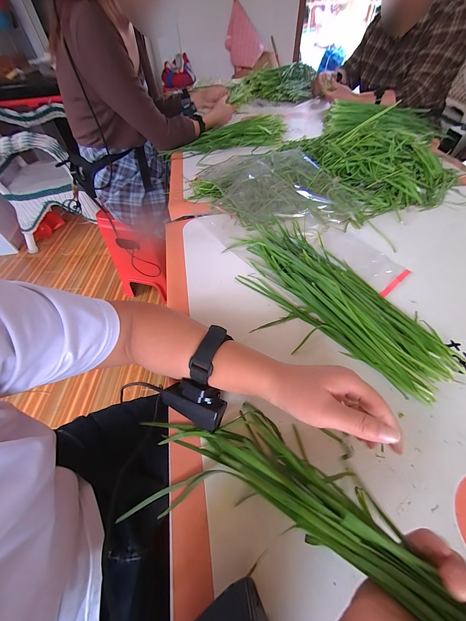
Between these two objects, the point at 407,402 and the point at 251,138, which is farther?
the point at 251,138

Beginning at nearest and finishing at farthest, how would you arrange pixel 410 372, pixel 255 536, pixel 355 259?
pixel 255 536 < pixel 410 372 < pixel 355 259

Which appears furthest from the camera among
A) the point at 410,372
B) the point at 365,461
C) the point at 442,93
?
the point at 442,93

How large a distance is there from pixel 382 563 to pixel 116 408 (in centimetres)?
44.1

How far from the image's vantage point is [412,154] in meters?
0.515

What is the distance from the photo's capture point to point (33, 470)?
209mm

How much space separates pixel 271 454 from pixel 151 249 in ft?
3.272

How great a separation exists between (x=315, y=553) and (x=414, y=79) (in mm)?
1337

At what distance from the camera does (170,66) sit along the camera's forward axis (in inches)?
64.05

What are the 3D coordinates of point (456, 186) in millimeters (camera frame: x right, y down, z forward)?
(517, -286, 553)

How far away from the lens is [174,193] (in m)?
0.602

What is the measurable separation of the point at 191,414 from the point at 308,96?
1276 millimetres

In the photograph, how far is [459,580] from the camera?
0.447ft

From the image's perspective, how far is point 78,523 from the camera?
0.273 metres

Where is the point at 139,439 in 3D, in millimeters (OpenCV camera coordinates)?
(-143, 197, 365)

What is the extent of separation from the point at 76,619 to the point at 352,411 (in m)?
0.344

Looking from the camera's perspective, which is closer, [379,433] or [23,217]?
[379,433]

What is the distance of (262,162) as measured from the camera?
54.9 centimetres

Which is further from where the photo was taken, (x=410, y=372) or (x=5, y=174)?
(x=5, y=174)

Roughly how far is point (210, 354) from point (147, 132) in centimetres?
79.9

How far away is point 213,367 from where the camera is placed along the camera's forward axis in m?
0.256

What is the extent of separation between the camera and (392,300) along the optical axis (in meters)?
0.374

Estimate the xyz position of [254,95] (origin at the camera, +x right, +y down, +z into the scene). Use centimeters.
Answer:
(8.9, -91.4, 101.9)
